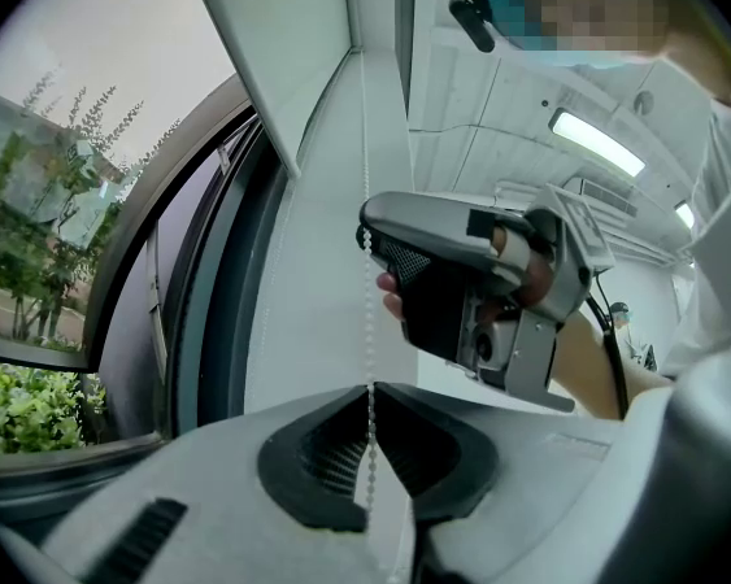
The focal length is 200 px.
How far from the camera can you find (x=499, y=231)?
87mm

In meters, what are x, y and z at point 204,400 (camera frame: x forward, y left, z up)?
(0.194, 0.212, -0.143)

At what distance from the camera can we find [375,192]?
303 mm

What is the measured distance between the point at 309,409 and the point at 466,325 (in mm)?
104

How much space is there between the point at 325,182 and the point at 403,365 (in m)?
0.32

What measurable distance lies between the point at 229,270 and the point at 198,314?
0.08m

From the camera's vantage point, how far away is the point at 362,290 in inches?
10.19

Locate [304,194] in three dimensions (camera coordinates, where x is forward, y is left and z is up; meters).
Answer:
(0.316, 0.107, 0.173)

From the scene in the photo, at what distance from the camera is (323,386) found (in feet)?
0.75

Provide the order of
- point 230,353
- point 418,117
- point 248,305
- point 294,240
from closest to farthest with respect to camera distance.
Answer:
1. point 230,353
2. point 248,305
3. point 294,240
4. point 418,117

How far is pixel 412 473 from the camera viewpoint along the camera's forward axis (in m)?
0.07

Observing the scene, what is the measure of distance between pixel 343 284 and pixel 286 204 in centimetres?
18.6

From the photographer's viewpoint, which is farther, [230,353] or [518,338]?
[230,353]

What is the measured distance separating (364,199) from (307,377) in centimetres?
27.9

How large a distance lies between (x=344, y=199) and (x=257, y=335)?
9.90 inches

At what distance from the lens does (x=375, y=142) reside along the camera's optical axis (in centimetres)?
34.1

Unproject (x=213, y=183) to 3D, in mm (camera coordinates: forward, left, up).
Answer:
(287, 286, 206)

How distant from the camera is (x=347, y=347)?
24.0 centimetres

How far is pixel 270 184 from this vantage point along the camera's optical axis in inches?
11.24

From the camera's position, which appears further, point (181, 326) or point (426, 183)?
point (426, 183)

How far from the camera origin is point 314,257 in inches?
11.02

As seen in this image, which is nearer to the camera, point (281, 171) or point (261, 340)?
point (261, 340)

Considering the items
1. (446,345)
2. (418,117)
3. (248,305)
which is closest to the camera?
(446,345)
